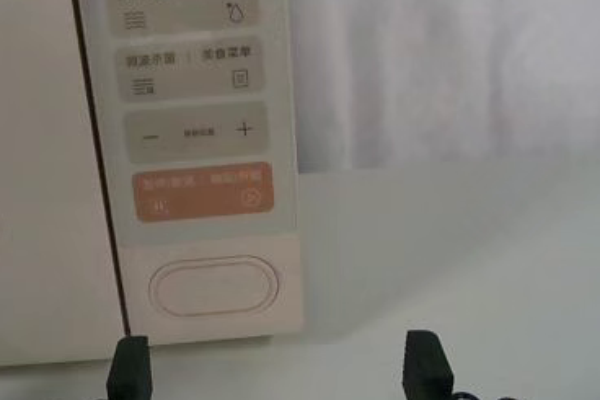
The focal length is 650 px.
the control panel at (191, 7)/the wide blank cream button at (217, 288) farther from lens - the wide blank cream button
the wide blank cream button at (217, 288) ↔ the control panel at (191, 7) distance - 12.3 cm
the wide blank cream button at (217, 288) length - 5.8 cm
